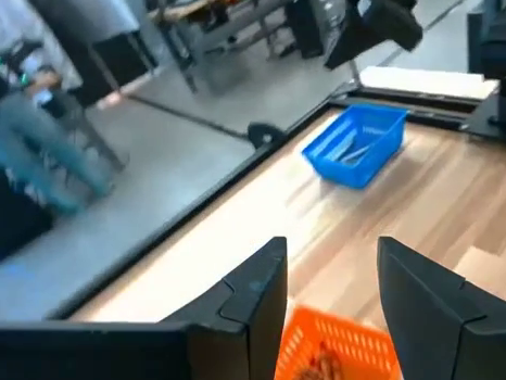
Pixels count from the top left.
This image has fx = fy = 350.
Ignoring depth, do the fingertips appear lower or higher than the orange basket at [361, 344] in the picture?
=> higher
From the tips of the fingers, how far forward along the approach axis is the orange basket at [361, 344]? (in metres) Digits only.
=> 0.161
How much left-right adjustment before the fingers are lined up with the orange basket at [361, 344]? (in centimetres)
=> 4.2 to the right
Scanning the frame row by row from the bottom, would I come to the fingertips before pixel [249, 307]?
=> no
